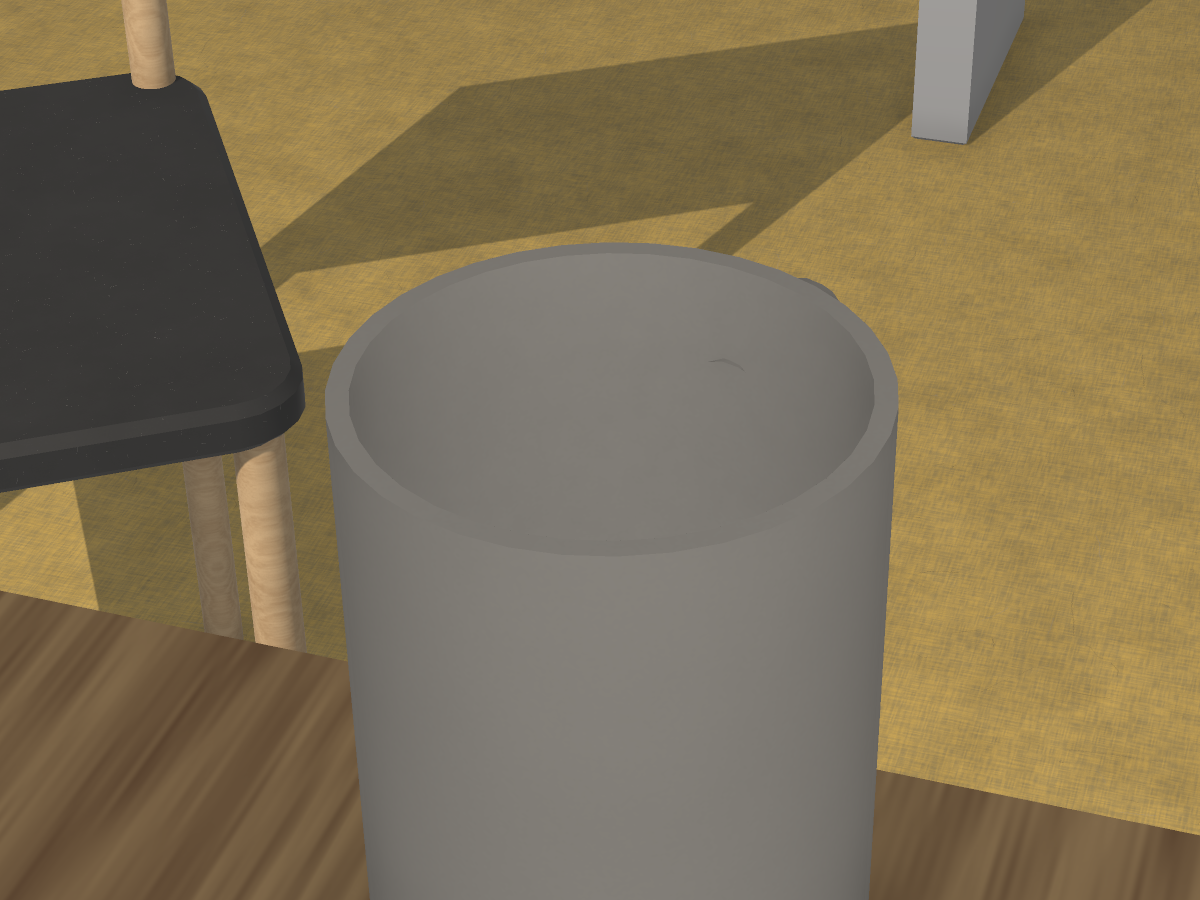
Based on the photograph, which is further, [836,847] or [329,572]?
[329,572]

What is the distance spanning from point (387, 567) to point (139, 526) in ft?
5.717

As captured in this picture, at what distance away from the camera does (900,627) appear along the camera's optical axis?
1896 millimetres

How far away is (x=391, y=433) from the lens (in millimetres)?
343

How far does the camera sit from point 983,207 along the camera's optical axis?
2.421 meters

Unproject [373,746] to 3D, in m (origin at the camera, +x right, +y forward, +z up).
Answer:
(-0.030, 0.333, -0.039)

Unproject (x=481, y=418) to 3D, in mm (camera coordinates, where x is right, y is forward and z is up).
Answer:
(-17, 357, 4)

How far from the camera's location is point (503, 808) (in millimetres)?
317

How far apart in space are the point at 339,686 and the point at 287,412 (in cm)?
92.2

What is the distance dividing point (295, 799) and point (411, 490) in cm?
7.5

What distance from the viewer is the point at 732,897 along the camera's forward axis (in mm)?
326

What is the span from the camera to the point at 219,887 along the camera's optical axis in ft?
1.272

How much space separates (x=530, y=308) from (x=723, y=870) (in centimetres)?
8.2

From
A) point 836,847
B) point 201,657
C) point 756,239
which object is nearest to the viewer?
point 836,847

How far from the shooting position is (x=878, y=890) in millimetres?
385

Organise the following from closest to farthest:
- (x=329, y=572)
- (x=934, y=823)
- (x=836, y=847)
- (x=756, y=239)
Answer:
(x=836, y=847)
(x=934, y=823)
(x=329, y=572)
(x=756, y=239)

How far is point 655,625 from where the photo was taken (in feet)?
0.977

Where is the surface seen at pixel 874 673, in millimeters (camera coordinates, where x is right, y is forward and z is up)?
(36, 331, -29)

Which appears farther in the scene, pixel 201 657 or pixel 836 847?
pixel 201 657

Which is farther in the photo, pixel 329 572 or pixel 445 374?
pixel 329 572

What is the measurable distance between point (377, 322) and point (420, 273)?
2011 mm

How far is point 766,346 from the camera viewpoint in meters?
0.348

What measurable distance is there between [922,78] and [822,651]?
223.7 cm
